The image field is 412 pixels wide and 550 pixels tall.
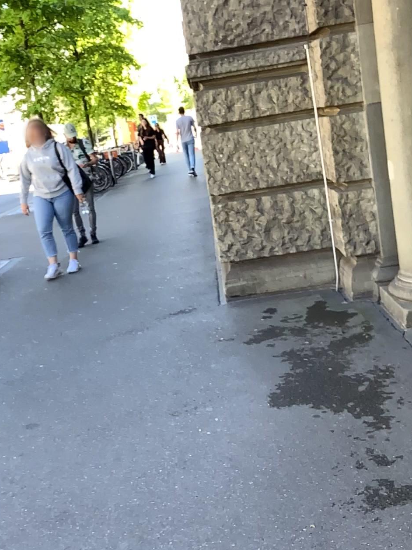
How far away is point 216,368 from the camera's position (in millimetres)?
3953

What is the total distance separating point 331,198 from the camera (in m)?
4.82

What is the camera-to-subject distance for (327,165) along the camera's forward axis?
4773mm

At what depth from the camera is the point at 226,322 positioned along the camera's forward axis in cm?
471

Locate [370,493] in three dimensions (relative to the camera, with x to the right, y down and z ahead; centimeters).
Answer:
(58, 77, 255)

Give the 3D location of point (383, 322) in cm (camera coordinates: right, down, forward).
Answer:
(106, 28, 426)

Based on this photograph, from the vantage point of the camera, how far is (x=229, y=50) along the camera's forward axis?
4.85m

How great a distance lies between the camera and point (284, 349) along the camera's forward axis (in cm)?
410

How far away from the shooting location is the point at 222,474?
9.31 ft

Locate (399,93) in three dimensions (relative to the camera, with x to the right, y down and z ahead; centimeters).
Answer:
(110, -103, 395)

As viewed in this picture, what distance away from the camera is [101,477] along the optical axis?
9.68ft

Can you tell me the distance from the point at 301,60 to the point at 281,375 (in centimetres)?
236

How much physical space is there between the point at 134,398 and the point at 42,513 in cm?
104

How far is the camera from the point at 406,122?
3992 millimetres
